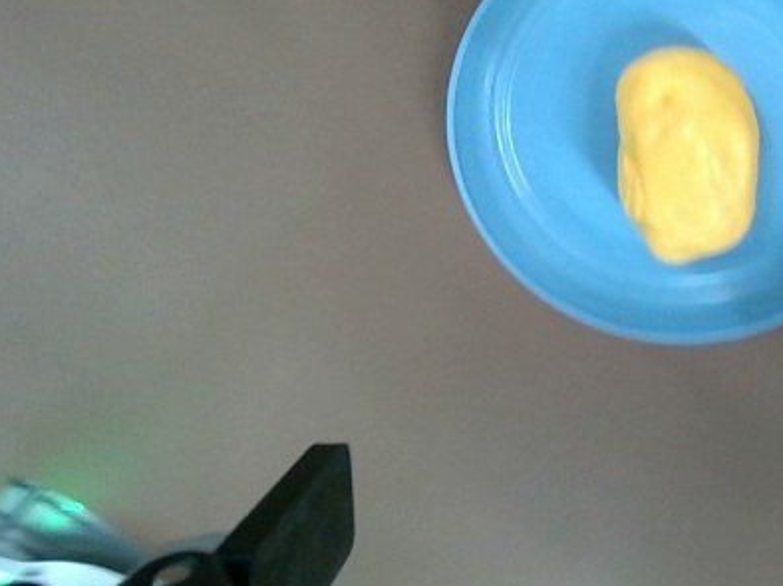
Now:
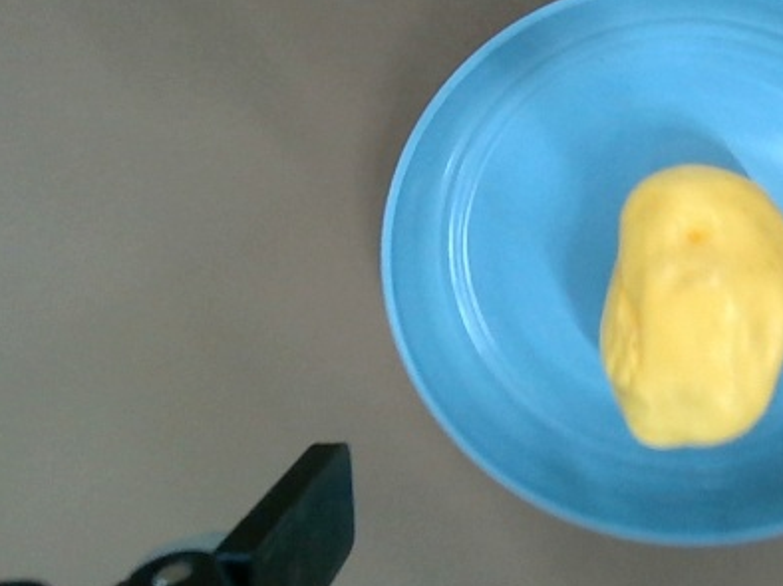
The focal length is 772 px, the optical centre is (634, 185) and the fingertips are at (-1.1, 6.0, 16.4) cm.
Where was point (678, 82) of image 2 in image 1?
out of view
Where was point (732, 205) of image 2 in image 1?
[690, 71]
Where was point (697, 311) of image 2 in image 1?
[677, 153]
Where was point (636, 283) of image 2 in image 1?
[631, 141]
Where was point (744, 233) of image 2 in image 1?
[701, 89]
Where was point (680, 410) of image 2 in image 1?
[682, 229]
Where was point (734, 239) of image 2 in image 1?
[694, 95]
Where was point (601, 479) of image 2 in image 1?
[643, 301]
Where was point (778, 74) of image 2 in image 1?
out of view
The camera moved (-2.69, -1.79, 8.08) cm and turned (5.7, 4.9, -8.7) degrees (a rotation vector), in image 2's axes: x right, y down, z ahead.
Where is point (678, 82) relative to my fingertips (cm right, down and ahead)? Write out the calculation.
In image 1: out of view, so can't triangulate
Depth ≈ 24.8 cm
Right of the camera = (x − centre x) × depth / focal length = (678 − 634) × 24.8 / 772 = 1.4 cm
Down from the camera = (y − centre y) × depth / focal length = (82 − 185) × 24.8 / 772 = -3.3 cm
Offset = (right, down, depth) − fingertips = (1.4, -3.3, 24.8) − (-1.1, 6.0, 16.4) = (2.5, -9.3, 8.4) cm
Between the fingers? no
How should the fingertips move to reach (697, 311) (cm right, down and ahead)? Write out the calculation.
In image 1: (677, 153)
Lens distortion: small
Corrected for the turn = (677, 153) rotated by (-5.7, -4.9, 8.7) degrees = (610, 231)
Parallax in x = 610 − 697 = -87 px
Pixels from centre = 610 − 634 = -24 px
Depth = (focal length × move right − pixels from centre × move ahead) / parallax = (772 × (-2.69) − (-24) × 8.08) / (-87) = (-2076.68 − (-193.92)) / (-87) = -1882.76 / (-87) = 21.6 cm
Right of the camera = (x − centre x) × depth / focal length = (697 − 634) × 21.6 / 772 = 1.8 cm
Down from the camera = (y − centre y) × depth / focal length = (311 − 185) × 21.6 / 772 = 3.5 cm
Offset = (right, down, depth) − fingertips = (1.8, 3.5, 21.6) − (-1.1, 6.0, 16.4) = (2.9, -2.5, 5.2) cm
Between the fingers? no
